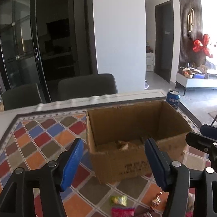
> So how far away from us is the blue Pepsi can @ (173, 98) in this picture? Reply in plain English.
The camera is separated from the blue Pepsi can @ (173, 98) by 46.1 centimeters.
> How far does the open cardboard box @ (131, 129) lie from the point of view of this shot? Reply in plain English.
The distance between the lens and the open cardboard box @ (131, 129) is 37.5 centimeters.
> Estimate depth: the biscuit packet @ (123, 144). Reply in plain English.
Seen from the camera, the biscuit packet @ (123, 144) lies at a depth of 36.1 centimeters.
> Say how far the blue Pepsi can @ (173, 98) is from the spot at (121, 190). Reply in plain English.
The distance separating the blue Pepsi can @ (173, 98) and the spot at (121, 190) is roughly 40.2 centimeters.
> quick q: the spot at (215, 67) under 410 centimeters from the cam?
Yes
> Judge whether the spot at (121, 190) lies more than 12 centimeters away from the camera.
Yes
